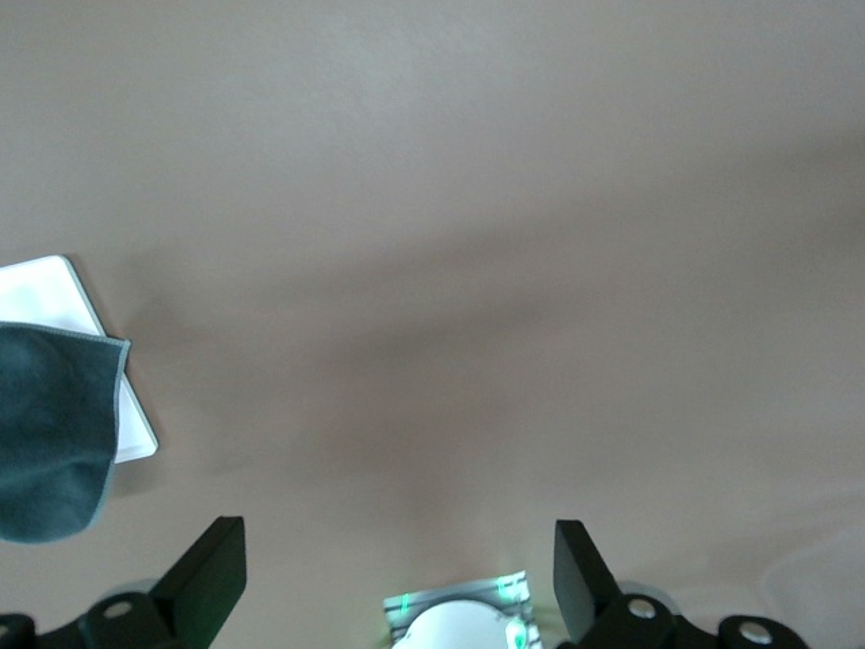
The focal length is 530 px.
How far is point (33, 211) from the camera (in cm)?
51.0
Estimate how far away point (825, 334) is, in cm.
60.1
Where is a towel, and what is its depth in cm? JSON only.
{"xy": [61, 375], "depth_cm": 52.6}
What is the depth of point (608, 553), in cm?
70.1
